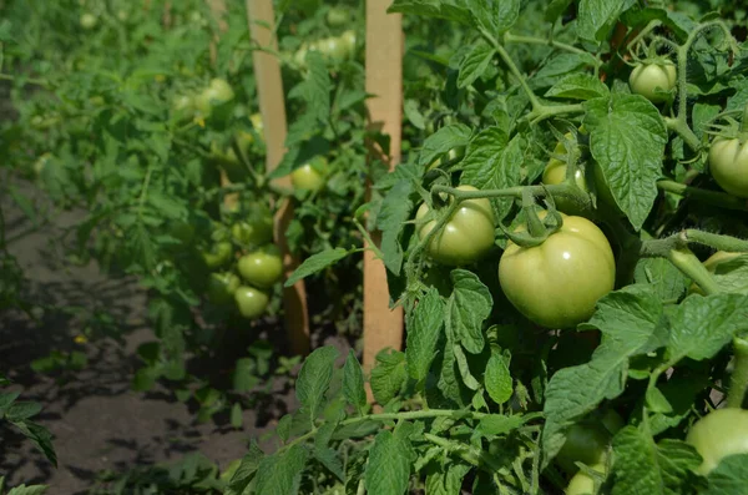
In this image, the depth of the large green tomato near (559, 274) is roughly 0.706 metres.
The distance from the camera to the serrated leaf near (605, 364) comes out to 0.664 metres.
Comparing the spot at pixel (546, 288) and the spot at pixel (404, 196), the smaller distance from the camera belongs to the spot at pixel (546, 288).
The camera is separated from the spot at pixel (451, 4) by 0.846 metres.
From the viewpoint of this photo, the spot at pixel (453, 245) is 0.784 metres away.
